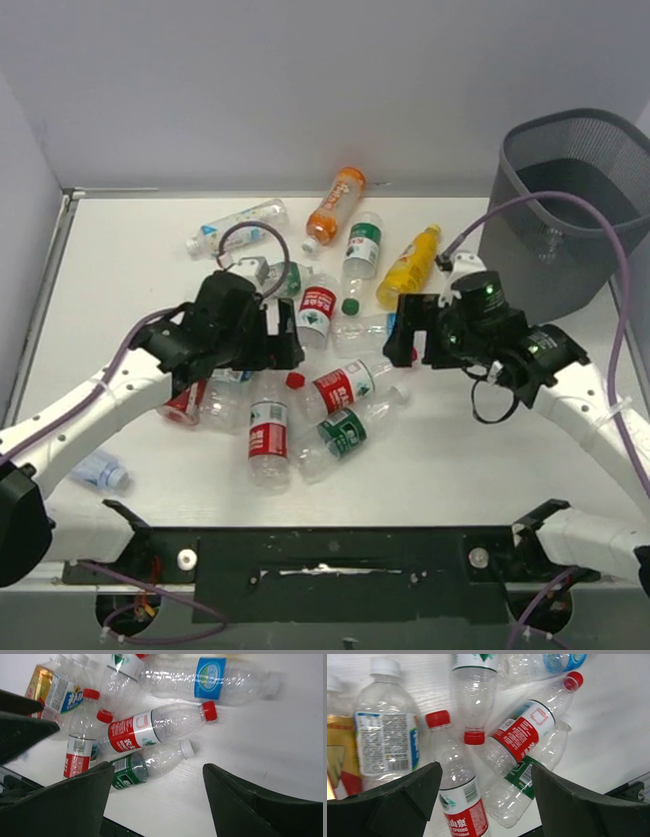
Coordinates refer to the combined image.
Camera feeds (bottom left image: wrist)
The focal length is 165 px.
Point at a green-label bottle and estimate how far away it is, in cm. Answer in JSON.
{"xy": [131, 770], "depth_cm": 29.5}
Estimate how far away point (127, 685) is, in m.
0.299
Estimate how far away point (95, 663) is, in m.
0.377
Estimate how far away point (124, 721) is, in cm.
30.2
